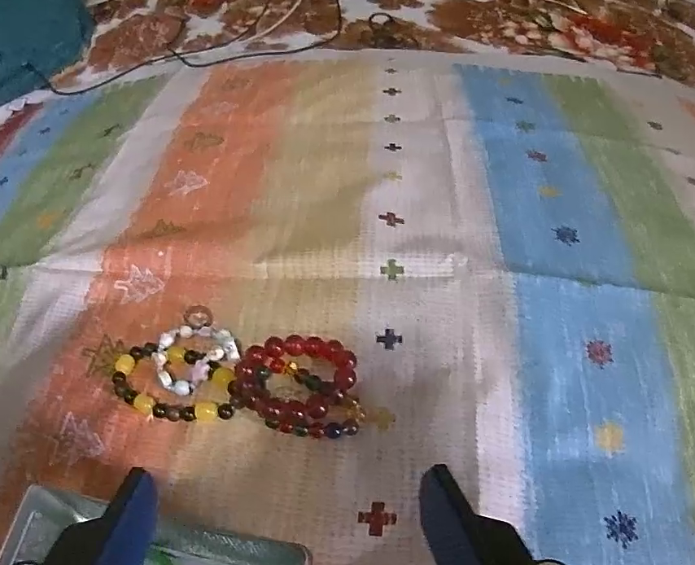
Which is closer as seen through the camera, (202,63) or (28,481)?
(28,481)

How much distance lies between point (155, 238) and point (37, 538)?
26.2cm

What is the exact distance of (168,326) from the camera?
1.090ft

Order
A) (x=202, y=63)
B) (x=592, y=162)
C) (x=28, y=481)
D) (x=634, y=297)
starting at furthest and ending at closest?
1. (x=202, y=63)
2. (x=592, y=162)
3. (x=634, y=297)
4. (x=28, y=481)

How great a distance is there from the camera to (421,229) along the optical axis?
1.239ft

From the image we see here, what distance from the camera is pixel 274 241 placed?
380 mm

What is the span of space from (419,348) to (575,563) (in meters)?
0.159

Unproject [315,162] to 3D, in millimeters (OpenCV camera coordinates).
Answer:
(-28, -111, 452)

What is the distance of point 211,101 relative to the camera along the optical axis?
55.3 cm

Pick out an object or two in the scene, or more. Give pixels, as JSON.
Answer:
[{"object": "dark red bead bracelet", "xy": [302, 387]}, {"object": "black-and-yellow bead bracelet", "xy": [168, 409]}, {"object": "white bead bracelet", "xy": [193, 362]}]

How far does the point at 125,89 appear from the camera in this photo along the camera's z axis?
623 millimetres

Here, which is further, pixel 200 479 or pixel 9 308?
pixel 9 308

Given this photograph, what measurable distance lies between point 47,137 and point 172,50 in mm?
252

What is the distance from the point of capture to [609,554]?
0.209 m

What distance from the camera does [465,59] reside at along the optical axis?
24.19 inches

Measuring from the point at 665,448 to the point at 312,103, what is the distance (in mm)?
466

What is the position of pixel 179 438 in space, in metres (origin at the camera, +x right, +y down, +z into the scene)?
(-0.099, 0.091, 0.273)

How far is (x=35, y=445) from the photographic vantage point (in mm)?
260
